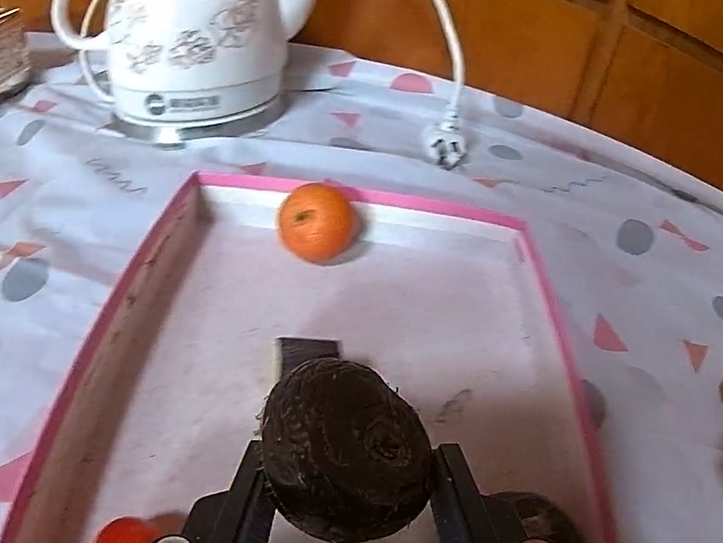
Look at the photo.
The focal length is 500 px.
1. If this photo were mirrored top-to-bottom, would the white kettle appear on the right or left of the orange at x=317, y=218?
left
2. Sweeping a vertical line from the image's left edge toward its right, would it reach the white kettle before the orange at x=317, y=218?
yes
